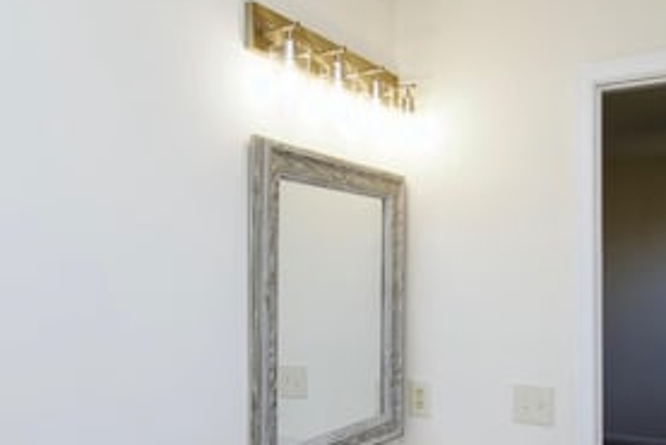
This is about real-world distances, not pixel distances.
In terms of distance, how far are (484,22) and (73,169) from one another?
1.46 m

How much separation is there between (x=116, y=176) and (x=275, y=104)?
550mm

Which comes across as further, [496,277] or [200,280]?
[496,277]

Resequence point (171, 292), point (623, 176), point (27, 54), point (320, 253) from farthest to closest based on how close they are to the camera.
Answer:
point (623, 176)
point (320, 253)
point (171, 292)
point (27, 54)

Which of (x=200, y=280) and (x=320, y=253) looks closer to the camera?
(x=200, y=280)

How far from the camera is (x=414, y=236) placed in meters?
2.29

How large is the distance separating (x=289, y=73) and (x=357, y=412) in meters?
1.03

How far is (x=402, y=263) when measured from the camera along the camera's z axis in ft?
7.31

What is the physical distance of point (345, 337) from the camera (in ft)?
6.59

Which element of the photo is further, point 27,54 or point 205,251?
point 205,251

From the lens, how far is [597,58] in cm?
200

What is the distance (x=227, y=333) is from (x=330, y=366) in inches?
16.7

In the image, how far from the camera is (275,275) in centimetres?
174

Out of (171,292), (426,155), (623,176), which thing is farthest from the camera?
(623,176)

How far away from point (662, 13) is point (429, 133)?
0.80 meters

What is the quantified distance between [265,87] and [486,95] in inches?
31.8

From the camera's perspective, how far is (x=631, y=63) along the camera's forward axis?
6.35ft

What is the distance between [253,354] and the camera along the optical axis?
65.9 inches

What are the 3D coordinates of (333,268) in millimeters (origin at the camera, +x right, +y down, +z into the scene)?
(8, 139, 1972)

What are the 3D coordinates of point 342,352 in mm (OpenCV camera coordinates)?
(36, 395, 1990)

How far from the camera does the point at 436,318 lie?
224 centimetres

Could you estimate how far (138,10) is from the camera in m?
1.46

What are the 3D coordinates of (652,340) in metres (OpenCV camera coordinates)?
(2.88, 1.06, 5.69)
